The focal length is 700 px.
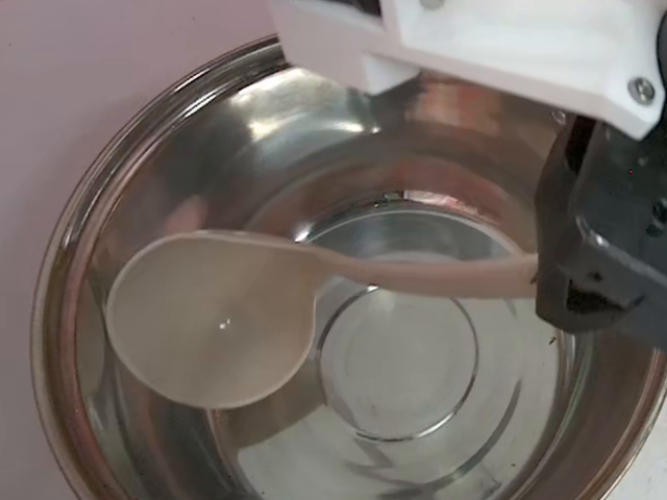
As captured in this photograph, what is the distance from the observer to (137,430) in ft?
1.107

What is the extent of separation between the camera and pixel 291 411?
0.415m

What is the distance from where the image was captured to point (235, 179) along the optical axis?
400mm

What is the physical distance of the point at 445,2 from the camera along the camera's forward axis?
0.143m

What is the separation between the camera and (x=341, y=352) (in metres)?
0.425

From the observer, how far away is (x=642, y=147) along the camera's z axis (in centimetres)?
13.0

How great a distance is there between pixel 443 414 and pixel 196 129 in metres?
0.185

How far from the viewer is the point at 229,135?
15.12 inches

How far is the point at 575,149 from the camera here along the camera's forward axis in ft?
0.494

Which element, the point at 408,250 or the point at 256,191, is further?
the point at 408,250

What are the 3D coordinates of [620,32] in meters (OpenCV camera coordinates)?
(0.057, -0.042, 0.133)

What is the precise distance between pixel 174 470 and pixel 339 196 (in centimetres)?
16.0

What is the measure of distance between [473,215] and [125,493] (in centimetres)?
23.0

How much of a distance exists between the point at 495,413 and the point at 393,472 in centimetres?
5.8

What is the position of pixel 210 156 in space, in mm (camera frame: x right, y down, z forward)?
(-54, -44, 383)

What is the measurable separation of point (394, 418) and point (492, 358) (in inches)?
2.35

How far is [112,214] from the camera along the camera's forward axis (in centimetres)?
34.7

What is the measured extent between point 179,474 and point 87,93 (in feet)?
0.889

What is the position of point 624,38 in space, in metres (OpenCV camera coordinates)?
(0.058, -0.041, 0.132)
